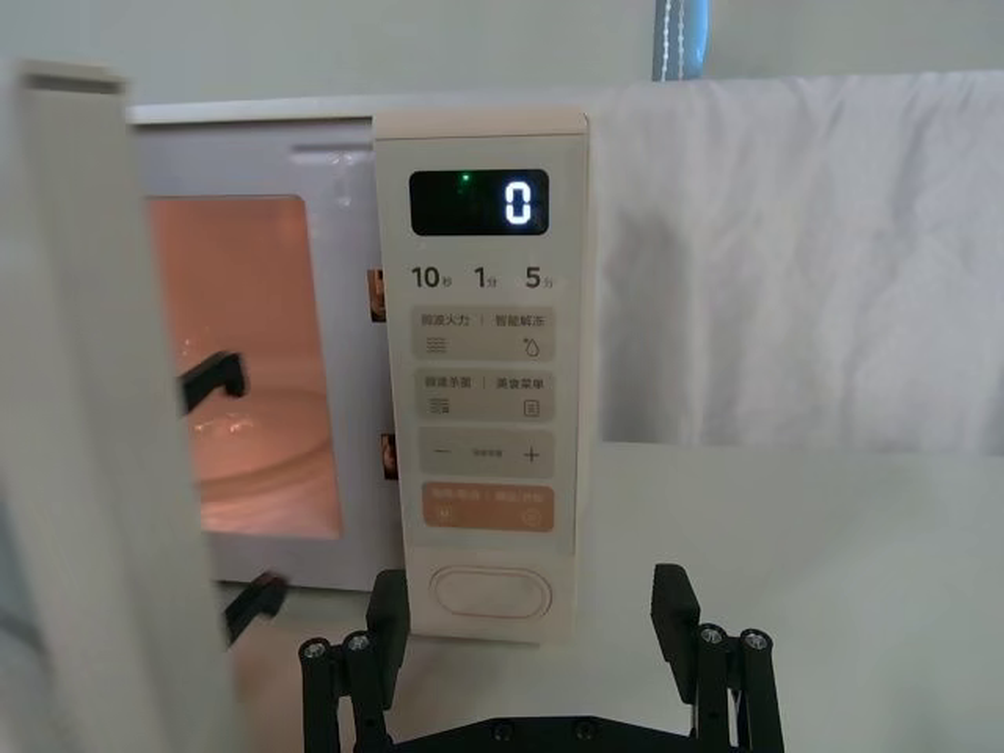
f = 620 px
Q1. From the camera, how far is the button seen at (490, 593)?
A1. The camera is 29.5 cm from the button seen at (490, 593).

